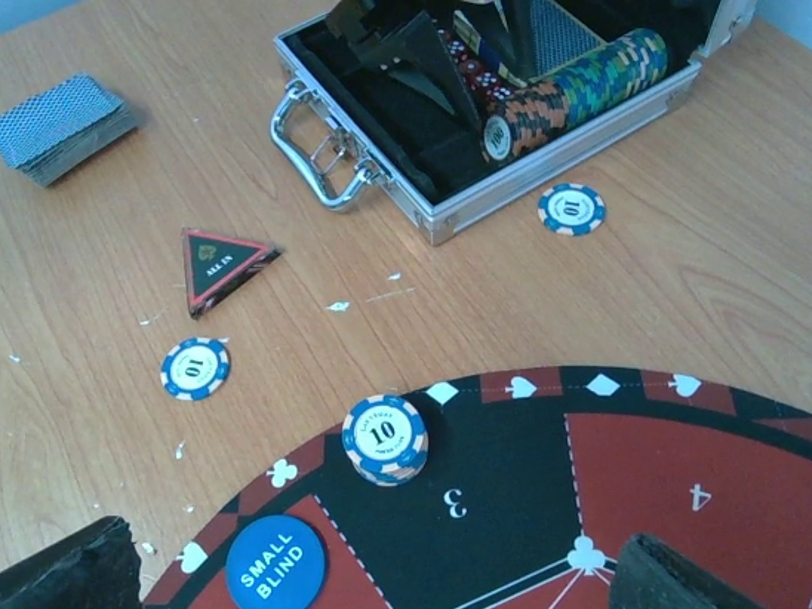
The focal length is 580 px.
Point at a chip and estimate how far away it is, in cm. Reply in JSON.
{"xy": [196, 366], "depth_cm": 33.4}
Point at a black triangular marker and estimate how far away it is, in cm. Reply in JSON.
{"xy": [221, 263], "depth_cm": 35.8}
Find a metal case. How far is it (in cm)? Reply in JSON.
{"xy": [439, 221], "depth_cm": 33.8}
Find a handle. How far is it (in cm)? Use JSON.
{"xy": [366, 177], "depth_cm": 35.6}
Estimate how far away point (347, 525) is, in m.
0.28
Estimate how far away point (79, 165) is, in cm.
42.6
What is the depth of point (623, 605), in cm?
9.1
